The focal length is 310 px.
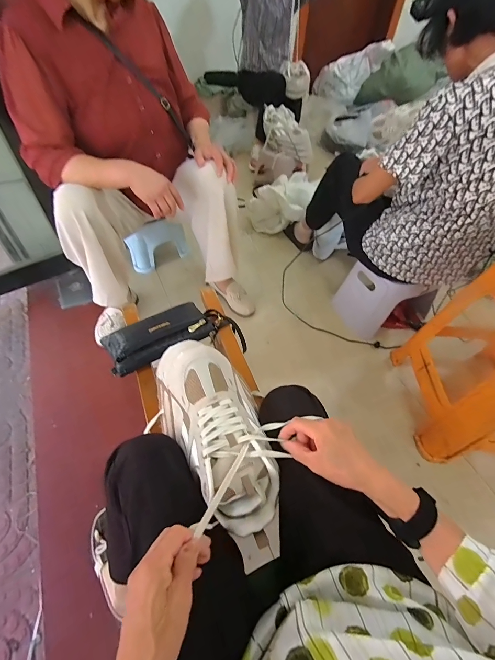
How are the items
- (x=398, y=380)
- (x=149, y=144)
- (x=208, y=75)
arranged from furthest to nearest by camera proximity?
(x=208, y=75) > (x=398, y=380) > (x=149, y=144)

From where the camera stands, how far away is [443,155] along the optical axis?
2.197 ft

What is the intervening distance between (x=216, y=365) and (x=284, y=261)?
3.101 feet

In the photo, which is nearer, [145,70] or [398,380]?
[145,70]

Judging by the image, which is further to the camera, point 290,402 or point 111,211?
point 111,211

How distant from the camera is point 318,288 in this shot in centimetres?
127.7

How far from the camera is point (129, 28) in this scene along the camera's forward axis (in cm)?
74.4

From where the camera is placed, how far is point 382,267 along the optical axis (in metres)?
0.908

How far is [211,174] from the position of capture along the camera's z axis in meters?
0.826

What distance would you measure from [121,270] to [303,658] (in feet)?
2.966

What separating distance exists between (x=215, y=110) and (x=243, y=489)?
7.771 feet

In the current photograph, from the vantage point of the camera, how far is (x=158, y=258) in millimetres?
1279

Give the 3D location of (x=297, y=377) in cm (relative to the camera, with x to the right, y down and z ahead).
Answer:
(16.4, 15.4, 99.6)

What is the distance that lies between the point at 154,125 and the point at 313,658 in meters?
1.076

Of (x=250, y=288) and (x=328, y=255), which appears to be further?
(x=328, y=255)

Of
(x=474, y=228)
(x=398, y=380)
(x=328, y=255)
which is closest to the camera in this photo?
(x=474, y=228)

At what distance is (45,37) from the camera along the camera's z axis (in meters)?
0.652

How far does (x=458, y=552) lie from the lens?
32.6 centimetres

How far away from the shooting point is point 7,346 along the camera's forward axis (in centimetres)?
104.5

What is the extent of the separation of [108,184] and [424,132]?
2.336 ft

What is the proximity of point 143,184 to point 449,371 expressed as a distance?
1101 mm

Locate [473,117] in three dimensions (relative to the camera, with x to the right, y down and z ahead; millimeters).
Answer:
(448, -422, 608)

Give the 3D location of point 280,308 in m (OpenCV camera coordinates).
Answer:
(0.123, -0.081, 1.149)
